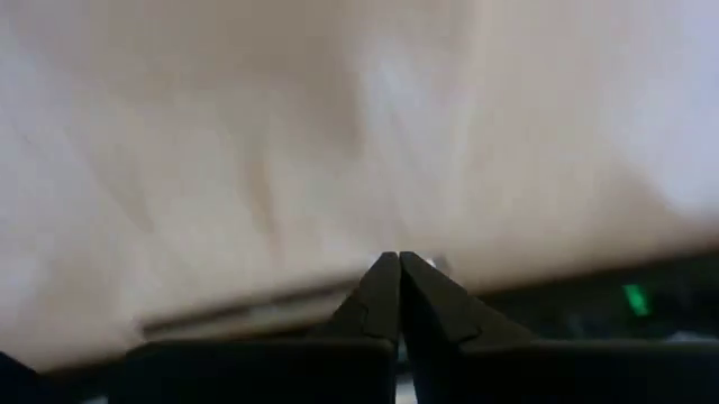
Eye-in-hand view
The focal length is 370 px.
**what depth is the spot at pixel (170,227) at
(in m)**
Roughly 0.127 m.

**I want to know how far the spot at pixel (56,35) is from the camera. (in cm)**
About 8.1 cm from the camera.

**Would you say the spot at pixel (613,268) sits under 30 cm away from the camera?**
Yep

